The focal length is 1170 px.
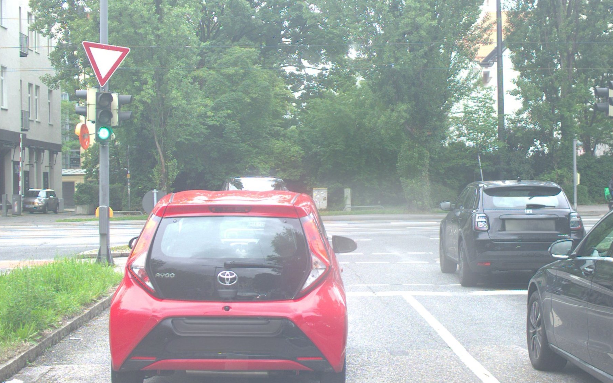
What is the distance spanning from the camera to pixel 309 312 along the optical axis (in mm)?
7520

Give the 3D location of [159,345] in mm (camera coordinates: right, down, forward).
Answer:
(-944, 982, 7507)

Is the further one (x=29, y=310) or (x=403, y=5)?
(x=403, y=5)

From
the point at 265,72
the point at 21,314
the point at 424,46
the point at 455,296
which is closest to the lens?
the point at 21,314

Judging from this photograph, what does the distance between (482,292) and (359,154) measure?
4294 cm

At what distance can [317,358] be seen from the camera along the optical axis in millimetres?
7471

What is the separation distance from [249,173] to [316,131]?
4.33 metres

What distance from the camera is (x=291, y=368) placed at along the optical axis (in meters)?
7.42

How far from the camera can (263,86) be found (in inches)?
2327

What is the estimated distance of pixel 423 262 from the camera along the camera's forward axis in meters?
21.6

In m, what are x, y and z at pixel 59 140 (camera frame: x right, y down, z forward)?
(-16.19, -3.31, 76.79)

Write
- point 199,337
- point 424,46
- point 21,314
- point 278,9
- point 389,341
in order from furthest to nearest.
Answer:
point 278,9 → point 424,46 → point 389,341 → point 21,314 → point 199,337

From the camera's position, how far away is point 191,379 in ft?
24.5

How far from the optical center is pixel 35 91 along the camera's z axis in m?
70.7

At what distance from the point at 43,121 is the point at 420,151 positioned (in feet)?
98.1

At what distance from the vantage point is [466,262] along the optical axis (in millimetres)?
18012

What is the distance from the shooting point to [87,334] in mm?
11348

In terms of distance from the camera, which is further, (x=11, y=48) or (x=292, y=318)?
(x=11, y=48)

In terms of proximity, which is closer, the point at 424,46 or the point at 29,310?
the point at 29,310

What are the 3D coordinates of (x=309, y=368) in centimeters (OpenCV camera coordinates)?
(2, 112, 747)

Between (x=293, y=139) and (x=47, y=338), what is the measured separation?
50475 mm

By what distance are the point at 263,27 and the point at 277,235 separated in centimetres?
6436

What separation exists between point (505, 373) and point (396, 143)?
48701mm
